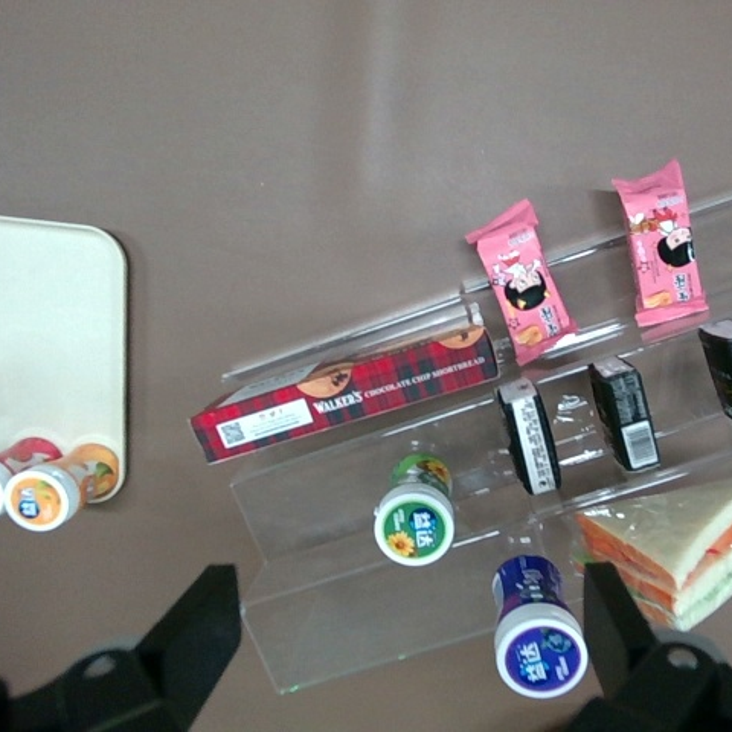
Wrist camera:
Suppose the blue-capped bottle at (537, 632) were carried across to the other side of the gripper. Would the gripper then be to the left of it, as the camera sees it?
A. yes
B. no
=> B
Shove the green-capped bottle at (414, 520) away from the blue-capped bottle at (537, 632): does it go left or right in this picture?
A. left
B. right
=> A
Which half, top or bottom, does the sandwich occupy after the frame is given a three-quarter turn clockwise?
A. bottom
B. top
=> B
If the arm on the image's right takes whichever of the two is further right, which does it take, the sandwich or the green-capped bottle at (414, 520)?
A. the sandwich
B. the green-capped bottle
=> A
